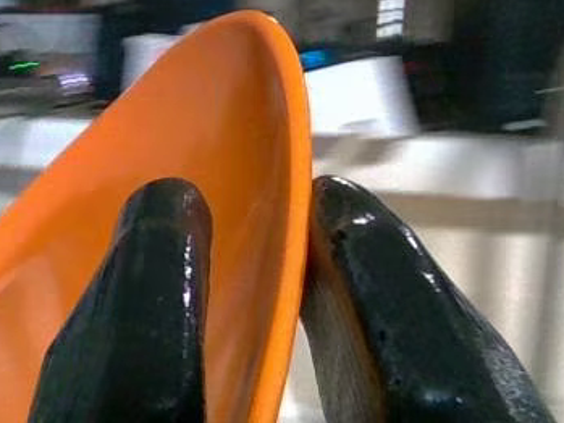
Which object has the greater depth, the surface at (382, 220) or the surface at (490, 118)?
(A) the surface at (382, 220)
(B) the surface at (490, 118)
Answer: B
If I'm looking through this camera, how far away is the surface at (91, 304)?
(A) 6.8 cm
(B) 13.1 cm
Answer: A
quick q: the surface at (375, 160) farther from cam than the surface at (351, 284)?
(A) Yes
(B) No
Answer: A
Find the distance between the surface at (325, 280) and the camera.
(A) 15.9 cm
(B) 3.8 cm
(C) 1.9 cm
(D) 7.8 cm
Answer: D
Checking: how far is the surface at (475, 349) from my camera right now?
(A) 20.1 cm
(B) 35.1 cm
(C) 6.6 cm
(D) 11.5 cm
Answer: C
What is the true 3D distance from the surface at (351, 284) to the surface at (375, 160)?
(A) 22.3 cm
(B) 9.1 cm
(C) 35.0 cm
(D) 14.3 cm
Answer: C
